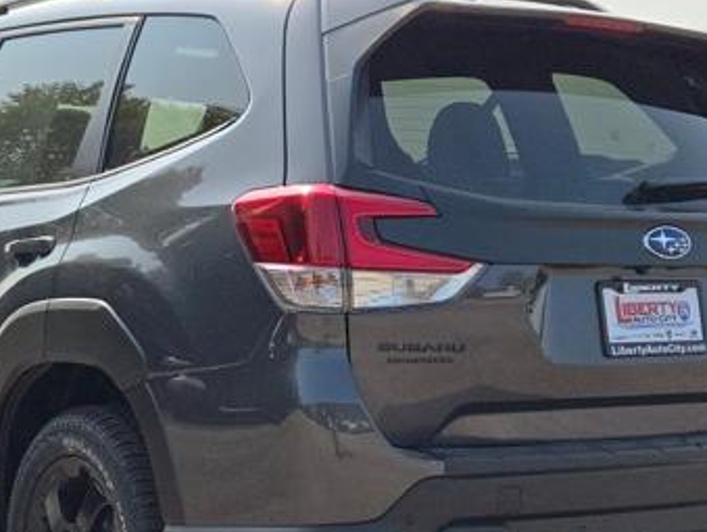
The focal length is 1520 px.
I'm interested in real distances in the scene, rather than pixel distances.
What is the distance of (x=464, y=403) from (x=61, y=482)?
122 cm

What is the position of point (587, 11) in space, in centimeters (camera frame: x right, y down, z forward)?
(58, -63, 389)

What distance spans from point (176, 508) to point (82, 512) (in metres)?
0.52

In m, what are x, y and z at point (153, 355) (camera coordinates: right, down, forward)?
(-0.47, 0.21, 3.58)

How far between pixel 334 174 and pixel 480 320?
46cm

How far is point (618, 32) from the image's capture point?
3957mm

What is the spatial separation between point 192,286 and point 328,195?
0.42 meters

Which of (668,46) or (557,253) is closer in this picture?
(557,253)

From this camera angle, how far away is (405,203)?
132 inches

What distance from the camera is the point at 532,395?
3.44 metres

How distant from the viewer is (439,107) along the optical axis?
361cm

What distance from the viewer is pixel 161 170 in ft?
12.4

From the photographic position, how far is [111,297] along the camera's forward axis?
12.2 feet

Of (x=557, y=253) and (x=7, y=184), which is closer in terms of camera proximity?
(x=557, y=253)

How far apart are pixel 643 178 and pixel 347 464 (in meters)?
1.11

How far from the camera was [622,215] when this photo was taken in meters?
3.63

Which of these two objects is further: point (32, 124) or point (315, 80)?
point (32, 124)

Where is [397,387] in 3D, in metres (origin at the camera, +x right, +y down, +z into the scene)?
(0.09, 0.26, 3.30)

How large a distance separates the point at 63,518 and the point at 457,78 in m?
1.55

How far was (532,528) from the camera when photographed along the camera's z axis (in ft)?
11.2

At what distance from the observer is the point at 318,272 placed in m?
3.30
